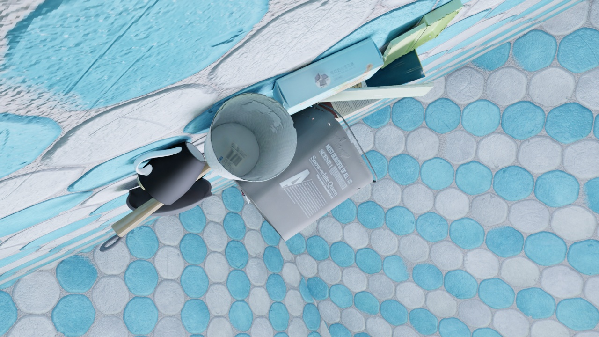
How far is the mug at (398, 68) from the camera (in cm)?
94.1
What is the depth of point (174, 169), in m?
0.71
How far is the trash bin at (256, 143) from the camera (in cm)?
71.0
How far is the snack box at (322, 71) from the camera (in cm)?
69.4
